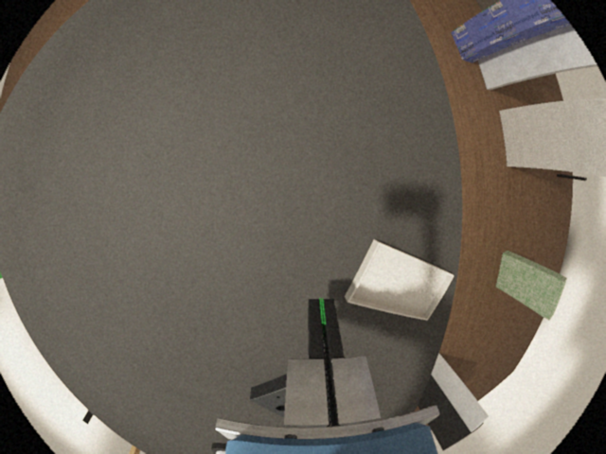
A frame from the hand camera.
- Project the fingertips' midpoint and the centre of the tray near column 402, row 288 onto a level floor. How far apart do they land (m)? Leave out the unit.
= 0.091
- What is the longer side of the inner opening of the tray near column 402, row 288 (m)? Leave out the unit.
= 0.107
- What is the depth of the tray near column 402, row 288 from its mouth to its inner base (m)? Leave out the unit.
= 0.008
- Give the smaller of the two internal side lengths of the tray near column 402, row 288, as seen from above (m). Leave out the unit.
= 0.055
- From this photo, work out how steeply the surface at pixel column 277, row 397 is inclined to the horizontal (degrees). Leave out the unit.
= 0
